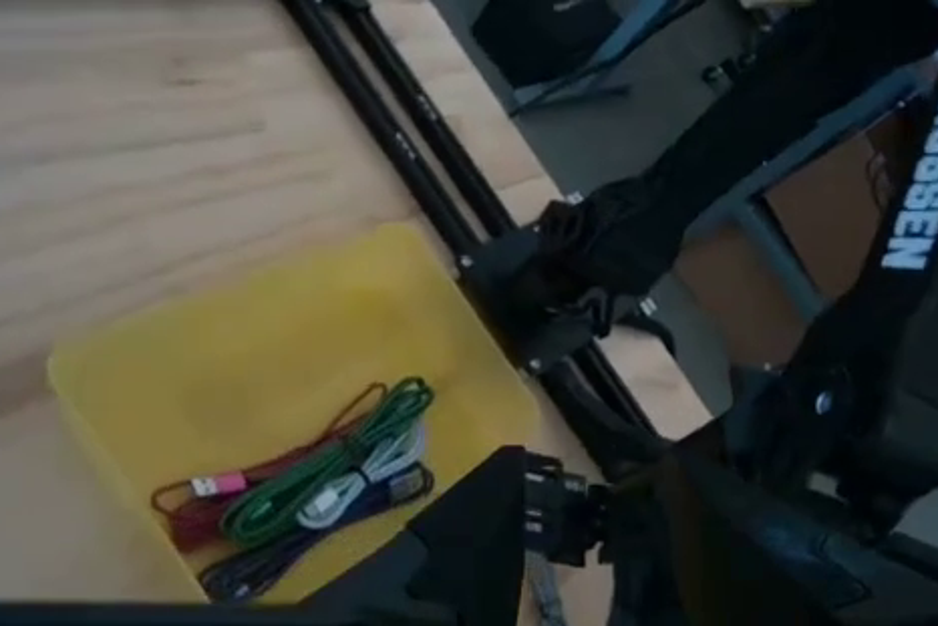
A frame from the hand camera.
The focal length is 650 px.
Is the separation between the yellow tray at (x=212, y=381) and the tool tip below 70 cm?
[a] Yes
[b] No
Answer:
a
